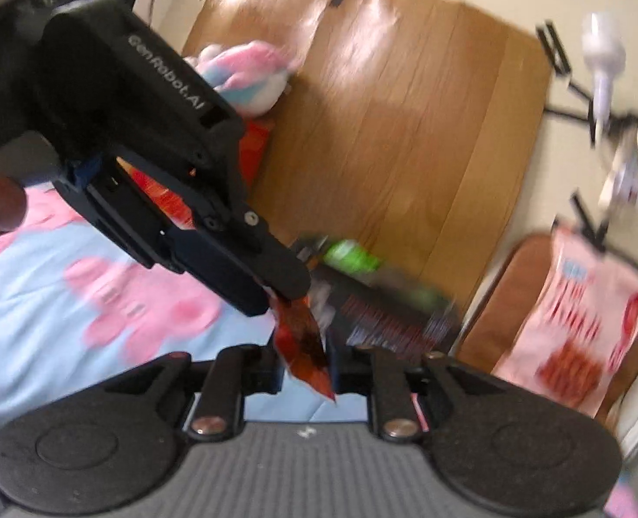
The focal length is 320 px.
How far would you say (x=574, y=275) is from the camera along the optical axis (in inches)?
12.33

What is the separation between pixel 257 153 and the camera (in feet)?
1.678

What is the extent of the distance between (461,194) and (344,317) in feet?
0.837

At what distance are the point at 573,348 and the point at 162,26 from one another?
3.431 feet

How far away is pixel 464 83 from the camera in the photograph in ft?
1.292

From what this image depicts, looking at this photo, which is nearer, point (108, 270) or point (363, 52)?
point (108, 270)

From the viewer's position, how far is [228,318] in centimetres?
29.3

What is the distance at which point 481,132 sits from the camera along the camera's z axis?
0.396 metres

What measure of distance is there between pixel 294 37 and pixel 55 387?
60.7cm

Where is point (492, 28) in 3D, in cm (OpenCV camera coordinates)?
(28.1, -36.4, 36.0)

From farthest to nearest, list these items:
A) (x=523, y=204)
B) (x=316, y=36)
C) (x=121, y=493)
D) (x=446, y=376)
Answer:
(x=316, y=36) > (x=523, y=204) > (x=446, y=376) > (x=121, y=493)

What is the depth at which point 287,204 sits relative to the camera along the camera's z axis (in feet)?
1.758

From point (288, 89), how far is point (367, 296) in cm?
39.0

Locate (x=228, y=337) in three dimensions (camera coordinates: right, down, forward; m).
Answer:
(-0.077, 0.068, 0.265)

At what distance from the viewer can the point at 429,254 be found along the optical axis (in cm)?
46.4

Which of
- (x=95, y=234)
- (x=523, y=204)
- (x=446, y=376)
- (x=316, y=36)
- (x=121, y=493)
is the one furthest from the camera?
(x=316, y=36)

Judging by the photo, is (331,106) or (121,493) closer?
(121,493)

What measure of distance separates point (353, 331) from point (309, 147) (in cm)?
32.3

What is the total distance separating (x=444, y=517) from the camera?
3.4 cm

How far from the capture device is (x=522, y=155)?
38.0 cm

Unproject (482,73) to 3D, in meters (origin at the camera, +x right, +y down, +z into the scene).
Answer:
(0.247, -0.275, 0.380)

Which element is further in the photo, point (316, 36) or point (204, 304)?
point (316, 36)

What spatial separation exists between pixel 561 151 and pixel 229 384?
0.526m
